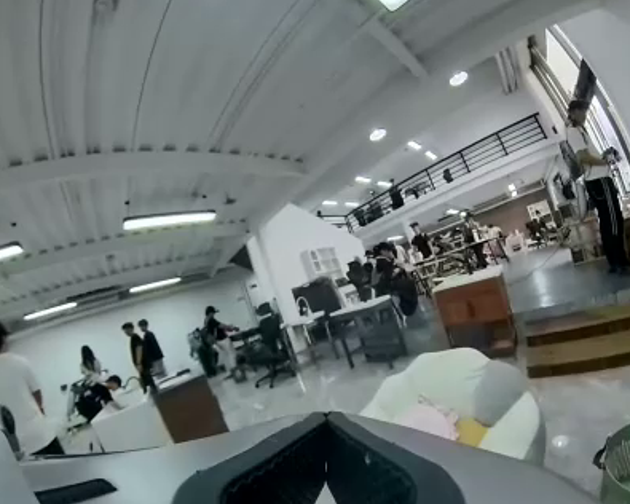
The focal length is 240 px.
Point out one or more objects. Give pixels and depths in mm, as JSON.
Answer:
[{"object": "beanbag", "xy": [460, 372], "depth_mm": 985}]

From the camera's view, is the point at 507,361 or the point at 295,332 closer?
the point at 507,361

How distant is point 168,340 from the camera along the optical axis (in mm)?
4687

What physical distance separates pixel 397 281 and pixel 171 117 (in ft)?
10.546

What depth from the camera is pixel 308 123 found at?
99.88 inches

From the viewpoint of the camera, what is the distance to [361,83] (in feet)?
7.020

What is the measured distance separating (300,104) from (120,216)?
252.8 cm

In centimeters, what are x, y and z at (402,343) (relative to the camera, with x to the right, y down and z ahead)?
(101.7, 103.8, 252.4)

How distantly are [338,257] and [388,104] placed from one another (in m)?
4.098

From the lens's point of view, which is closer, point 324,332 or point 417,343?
point 417,343

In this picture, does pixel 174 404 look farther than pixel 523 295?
No

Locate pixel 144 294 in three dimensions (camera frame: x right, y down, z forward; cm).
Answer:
(-384.8, 80.9, 476.4)

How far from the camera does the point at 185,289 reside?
5345mm

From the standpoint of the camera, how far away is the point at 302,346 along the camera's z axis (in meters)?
3.850

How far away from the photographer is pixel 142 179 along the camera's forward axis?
2.317 m

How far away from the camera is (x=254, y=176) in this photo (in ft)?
10.468

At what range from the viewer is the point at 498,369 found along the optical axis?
86.0 cm

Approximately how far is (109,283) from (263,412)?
4186 mm
